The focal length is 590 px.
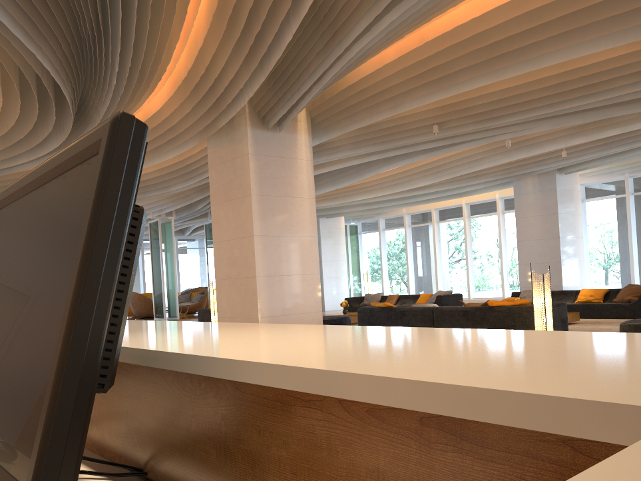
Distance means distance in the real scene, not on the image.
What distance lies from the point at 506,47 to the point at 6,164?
8.79 meters

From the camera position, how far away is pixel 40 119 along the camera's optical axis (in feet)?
31.3

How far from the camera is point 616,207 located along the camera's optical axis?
53.7 feet

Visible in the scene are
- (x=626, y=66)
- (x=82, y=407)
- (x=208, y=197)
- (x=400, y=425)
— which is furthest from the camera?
(x=208, y=197)

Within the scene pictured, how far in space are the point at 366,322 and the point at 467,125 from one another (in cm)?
391

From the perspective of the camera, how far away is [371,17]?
5583 millimetres

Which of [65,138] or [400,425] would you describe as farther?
[65,138]

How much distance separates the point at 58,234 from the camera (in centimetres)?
60

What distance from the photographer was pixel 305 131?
987cm

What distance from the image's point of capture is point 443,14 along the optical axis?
6.72m

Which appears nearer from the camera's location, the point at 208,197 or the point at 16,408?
the point at 16,408

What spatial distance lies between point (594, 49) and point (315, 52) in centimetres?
313

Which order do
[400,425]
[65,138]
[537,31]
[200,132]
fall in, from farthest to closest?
1. [200,132]
2. [65,138]
3. [537,31]
4. [400,425]

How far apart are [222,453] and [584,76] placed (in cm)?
899

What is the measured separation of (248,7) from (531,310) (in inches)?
214

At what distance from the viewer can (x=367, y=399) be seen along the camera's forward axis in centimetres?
41

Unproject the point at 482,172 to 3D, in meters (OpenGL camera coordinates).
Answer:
(4.22, 1.76, -15.36)

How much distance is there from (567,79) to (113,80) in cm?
604

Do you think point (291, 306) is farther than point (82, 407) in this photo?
Yes

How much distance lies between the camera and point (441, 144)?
10984 mm

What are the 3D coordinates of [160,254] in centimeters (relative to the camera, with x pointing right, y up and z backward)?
(-495, -46, -1858)

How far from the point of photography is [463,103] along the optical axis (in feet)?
31.2

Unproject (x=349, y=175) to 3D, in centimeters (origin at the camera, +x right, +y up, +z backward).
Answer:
(71, 159, -1462)
